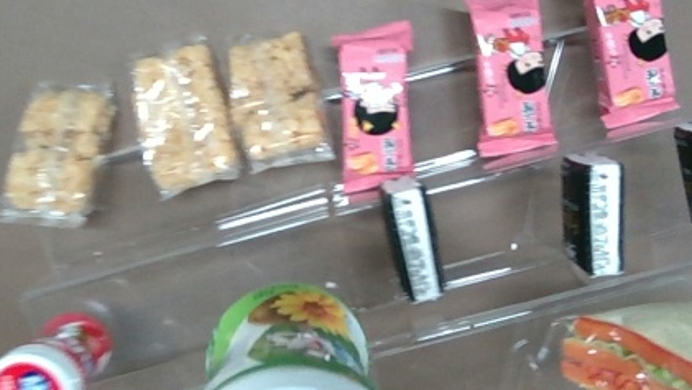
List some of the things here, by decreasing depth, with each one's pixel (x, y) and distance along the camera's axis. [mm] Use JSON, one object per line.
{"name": "wrapped cereal bar", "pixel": [184, 135], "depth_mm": 488}
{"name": "wrapped cereal bar", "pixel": [64, 132], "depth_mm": 486}
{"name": "wrapped cereal bar", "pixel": [276, 104], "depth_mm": 483}
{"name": "pink snack packet", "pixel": [373, 63], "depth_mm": 459}
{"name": "black white small box", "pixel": [592, 185], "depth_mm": 401}
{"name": "black white small box", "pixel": [406, 211], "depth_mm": 399}

